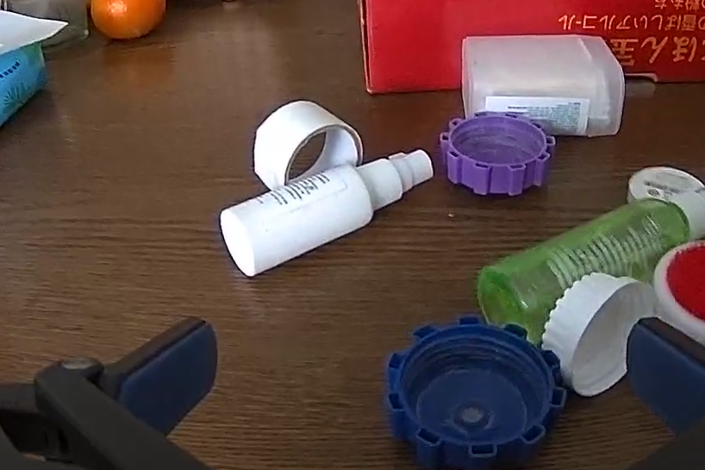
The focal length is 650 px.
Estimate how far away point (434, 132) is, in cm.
35.4
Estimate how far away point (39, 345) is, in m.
0.213
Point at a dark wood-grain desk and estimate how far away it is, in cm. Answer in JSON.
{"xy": [81, 264], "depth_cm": 25.5}
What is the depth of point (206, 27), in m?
0.503
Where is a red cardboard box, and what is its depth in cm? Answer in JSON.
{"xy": [685, 38], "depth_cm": 39.0}
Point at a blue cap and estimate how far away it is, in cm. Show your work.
Pixel: (475, 406)
Opposite edges: (388, 421), (556, 367)
Size in pixels = sqrt((556 - 388)^2 + (421 - 367)^2) = 176 px
Actual size: about 5.2 cm
Depth = focal length * actual size / size in pixels = 650 * 5.2 / 176 = 19.2 cm
